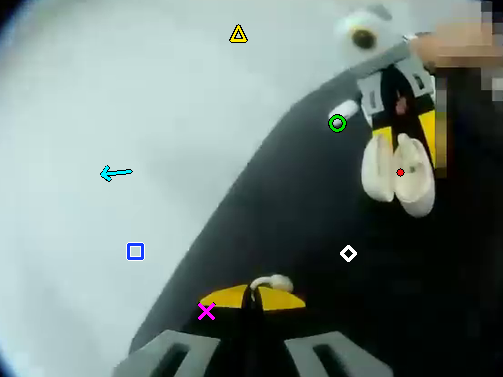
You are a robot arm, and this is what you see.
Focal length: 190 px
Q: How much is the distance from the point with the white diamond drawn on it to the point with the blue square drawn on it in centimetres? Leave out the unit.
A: 59.4
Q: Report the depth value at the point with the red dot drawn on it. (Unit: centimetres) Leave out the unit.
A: 10.4
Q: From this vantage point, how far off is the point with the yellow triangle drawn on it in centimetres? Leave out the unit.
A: 59.9
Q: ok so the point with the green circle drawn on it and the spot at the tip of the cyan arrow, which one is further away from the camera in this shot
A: spot at the tip of the cyan arrow
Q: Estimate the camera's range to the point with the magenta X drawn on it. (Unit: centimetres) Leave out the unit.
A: 7.4
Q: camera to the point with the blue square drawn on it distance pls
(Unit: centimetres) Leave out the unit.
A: 50.4
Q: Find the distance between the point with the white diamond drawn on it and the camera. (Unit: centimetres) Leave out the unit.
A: 13.2
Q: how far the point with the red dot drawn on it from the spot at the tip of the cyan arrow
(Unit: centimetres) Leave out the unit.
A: 68.4
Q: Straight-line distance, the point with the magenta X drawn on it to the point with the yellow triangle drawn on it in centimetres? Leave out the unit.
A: 87.2
